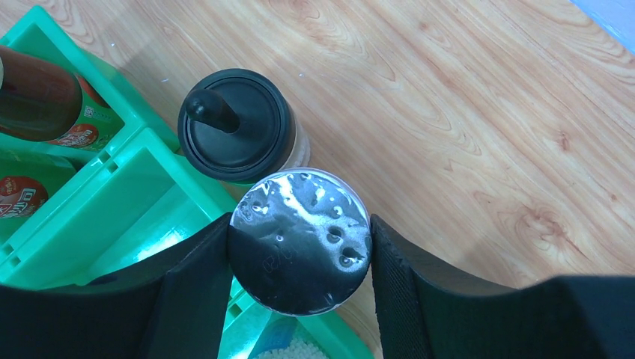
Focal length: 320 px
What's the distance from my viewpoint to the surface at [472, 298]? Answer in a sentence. That's 1.8 inches.
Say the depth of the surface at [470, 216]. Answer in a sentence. The depth is 10.3 inches.
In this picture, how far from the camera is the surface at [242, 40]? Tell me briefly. Depth: 11.4 inches.
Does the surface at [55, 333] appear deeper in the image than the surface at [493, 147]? No
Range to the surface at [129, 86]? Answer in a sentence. It's 11.0 inches away.
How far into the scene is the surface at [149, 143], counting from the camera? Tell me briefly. Approximately 8.1 inches.
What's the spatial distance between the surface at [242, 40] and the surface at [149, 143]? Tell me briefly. ~5.4 inches
